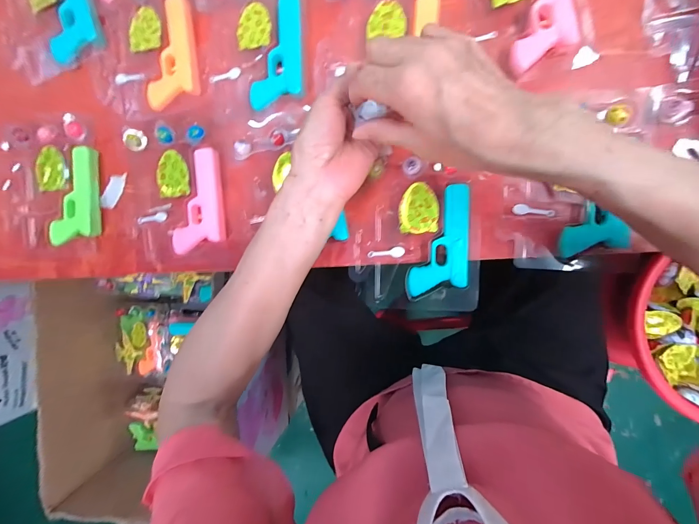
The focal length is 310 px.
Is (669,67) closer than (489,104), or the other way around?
(489,104)

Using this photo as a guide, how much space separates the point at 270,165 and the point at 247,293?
16.4cm

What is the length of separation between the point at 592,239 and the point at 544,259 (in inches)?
1.86

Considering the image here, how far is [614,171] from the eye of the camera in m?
0.19

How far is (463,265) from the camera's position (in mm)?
327

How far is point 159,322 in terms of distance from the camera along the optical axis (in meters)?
0.67

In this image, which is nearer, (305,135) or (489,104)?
(489,104)

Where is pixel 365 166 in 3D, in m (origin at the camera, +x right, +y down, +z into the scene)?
(0.014, -0.082, 0.272)

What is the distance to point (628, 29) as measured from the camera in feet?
1.03

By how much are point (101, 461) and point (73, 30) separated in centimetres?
80.5

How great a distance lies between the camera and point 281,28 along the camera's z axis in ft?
1.14

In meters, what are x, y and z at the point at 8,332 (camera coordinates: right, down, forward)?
(-1.183, 0.246, 1.091)

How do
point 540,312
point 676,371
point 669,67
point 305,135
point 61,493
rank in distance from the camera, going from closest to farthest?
point 305,135, point 669,67, point 540,312, point 676,371, point 61,493

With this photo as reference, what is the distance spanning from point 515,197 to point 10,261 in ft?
2.40

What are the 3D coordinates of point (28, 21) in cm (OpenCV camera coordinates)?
(-40.8, -30.6, 40.0)

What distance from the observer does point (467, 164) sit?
0.711 ft

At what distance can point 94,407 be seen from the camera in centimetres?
65.6

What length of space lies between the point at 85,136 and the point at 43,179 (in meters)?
0.07

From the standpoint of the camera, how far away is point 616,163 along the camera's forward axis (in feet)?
0.64

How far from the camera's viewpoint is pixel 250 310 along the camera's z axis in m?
0.28

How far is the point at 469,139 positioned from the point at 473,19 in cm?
21.7

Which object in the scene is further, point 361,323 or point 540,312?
point 361,323

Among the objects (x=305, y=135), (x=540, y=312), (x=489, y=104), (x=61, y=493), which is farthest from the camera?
(x=61, y=493)
